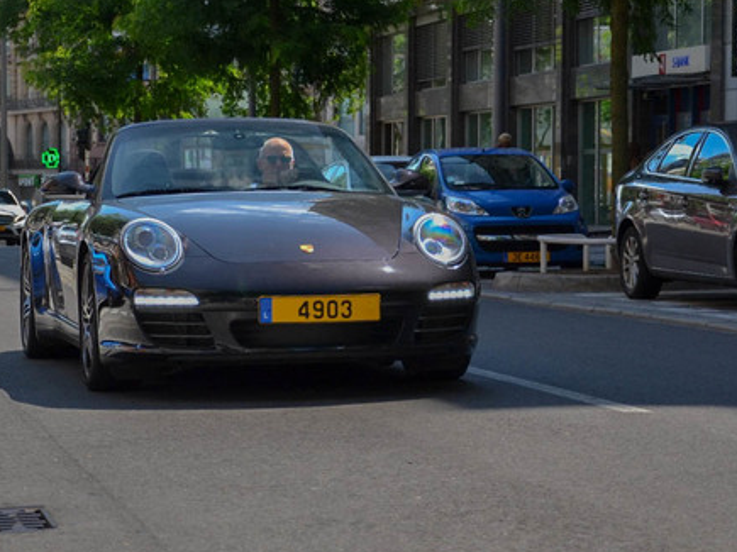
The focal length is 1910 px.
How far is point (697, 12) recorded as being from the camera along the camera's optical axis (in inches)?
1290

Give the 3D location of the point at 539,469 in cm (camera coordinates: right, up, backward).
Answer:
(61, -69, -679)

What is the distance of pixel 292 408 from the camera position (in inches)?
338

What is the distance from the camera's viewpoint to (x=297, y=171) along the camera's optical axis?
990cm

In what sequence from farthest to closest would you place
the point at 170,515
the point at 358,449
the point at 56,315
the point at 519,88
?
the point at 519,88, the point at 56,315, the point at 358,449, the point at 170,515

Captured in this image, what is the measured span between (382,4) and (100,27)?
1409 centimetres

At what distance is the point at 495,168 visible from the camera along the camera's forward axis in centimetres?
2279

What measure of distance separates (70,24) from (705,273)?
114ft

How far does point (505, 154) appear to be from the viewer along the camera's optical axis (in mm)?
23176

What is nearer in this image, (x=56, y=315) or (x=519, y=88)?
(x=56, y=315)

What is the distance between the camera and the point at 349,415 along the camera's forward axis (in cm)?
833

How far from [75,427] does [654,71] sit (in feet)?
86.8

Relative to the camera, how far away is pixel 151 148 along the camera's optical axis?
10.1 m

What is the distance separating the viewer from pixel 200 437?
7732mm

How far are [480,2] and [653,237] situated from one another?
5889 millimetres

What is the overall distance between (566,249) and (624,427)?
1427cm

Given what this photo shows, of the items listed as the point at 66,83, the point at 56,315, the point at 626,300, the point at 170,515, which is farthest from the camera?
the point at 66,83

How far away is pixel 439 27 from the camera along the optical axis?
1873 inches

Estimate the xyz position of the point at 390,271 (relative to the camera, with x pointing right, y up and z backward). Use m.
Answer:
(0.10, 0.02, -8.66)

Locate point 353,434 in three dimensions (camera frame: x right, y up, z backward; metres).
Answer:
(-0.06, -0.64, -7.75)

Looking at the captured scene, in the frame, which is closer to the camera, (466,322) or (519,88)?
(466,322)

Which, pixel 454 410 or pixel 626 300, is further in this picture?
pixel 626 300

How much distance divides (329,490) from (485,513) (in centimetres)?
69
